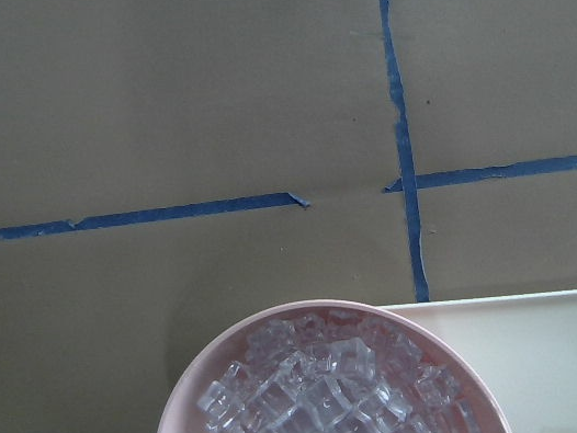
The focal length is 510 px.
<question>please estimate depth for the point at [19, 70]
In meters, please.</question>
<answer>0.428</answer>
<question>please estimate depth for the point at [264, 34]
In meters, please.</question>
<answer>0.394</answer>
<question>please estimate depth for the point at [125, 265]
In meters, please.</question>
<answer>0.409</answer>
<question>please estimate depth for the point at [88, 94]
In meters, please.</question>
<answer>0.417</answer>
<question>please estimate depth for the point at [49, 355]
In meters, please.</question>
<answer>0.419</answer>
